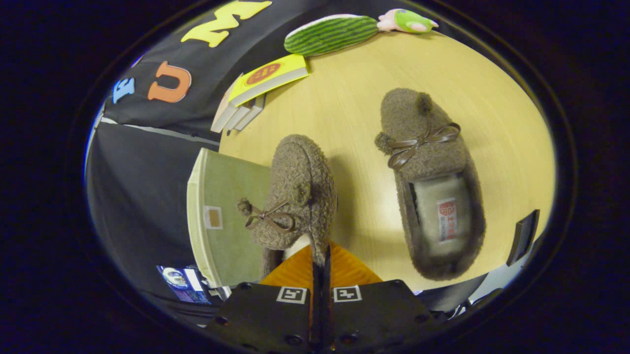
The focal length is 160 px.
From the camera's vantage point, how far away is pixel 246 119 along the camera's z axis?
49.9 cm

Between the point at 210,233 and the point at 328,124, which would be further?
the point at 328,124

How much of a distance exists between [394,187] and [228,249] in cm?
26.7

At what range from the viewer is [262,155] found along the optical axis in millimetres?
408

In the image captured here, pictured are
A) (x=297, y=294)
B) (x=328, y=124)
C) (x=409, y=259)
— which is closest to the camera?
(x=297, y=294)

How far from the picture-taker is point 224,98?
1.653 ft

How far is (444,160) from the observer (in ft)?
0.31

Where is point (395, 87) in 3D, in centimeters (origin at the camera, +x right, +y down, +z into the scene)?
(12.4, -18.2, 20.1)

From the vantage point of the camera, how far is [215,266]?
0.17 meters

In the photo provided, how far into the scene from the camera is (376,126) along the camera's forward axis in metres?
0.22

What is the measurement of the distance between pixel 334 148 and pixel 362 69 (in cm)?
21.3

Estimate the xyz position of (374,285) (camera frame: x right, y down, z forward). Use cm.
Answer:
(2.8, 6.1, 6.4)

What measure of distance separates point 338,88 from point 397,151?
24.3 cm

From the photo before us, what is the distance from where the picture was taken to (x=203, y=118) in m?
0.75

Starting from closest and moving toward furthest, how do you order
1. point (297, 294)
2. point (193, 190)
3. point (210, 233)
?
point (297, 294) → point (210, 233) → point (193, 190)

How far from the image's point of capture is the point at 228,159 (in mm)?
269

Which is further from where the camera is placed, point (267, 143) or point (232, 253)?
point (267, 143)

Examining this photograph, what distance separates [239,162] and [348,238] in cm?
25.6

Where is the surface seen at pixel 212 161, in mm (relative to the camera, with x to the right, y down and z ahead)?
(-193, -45, 239)

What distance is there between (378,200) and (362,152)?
0.08 m

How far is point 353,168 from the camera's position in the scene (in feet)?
0.78

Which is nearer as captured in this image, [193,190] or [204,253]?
[204,253]

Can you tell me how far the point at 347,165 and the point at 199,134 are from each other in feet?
3.89
